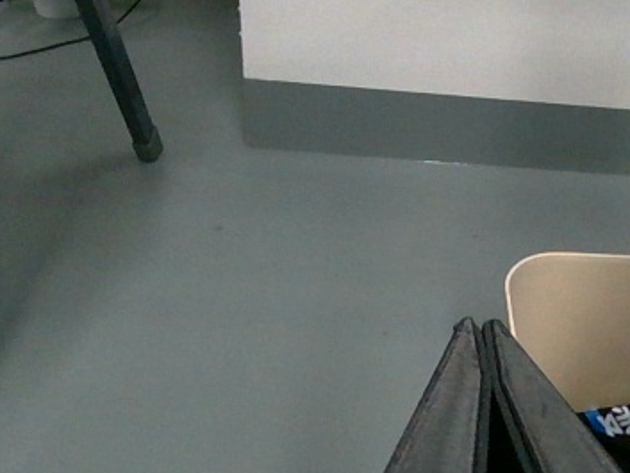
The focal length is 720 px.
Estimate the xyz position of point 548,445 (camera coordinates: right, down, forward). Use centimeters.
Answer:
(2.4, 2.1, 7.1)

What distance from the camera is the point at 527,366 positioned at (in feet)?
0.280

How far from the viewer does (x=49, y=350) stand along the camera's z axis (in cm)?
82.7

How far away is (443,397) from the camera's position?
0.079 metres

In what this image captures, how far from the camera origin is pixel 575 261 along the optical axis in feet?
1.821

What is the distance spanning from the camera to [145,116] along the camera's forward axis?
3.666 feet

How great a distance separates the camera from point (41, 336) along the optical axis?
84.6 cm

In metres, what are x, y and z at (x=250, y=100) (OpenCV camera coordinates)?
(-0.101, -0.218, 1.159)

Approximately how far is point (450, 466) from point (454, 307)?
2.594 ft

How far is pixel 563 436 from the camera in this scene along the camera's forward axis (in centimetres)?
7.3

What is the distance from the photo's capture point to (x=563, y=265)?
55.8cm

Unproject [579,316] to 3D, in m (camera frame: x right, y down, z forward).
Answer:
(0.225, 0.069, 0.588)

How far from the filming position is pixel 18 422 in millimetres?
748
